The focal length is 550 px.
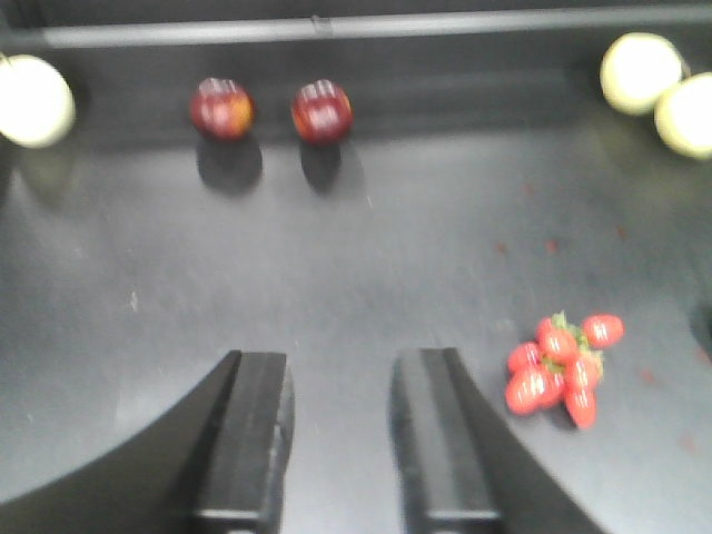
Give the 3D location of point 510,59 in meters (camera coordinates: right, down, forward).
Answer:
(0.210, -0.231, 0.692)

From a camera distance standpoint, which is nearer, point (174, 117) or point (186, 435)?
point (186, 435)

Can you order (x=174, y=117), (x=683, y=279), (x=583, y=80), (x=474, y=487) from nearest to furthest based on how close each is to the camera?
(x=474, y=487), (x=683, y=279), (x=174, y=117), (x=583, y=80)

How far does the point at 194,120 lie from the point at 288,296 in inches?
9.32

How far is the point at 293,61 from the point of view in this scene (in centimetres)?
65.0

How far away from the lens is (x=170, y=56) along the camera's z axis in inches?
24.53

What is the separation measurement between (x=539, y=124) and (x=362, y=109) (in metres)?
0.208

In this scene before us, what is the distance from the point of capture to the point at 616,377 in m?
0.429

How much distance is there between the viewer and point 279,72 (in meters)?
0.658

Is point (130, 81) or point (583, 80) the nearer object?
point (130, 81)

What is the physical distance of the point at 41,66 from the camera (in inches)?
22.26

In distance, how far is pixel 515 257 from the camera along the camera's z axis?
0.507 meters

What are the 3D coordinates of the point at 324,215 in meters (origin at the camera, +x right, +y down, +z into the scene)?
(-0.018, -0.027, 0.536)

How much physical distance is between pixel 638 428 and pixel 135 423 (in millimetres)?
363

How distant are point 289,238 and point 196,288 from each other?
0.097 m

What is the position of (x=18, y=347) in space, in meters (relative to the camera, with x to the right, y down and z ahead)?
(-0.253, 0.082, 0.430)

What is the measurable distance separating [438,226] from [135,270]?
11.12 inches

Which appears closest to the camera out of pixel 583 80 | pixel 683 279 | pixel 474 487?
pixel 474 487

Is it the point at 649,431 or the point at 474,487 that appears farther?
the point at 649,431

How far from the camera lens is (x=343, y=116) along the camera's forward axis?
573 mm

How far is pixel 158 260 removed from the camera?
1.611ft

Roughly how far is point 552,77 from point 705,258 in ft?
1.010

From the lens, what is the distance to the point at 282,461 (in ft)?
0.306
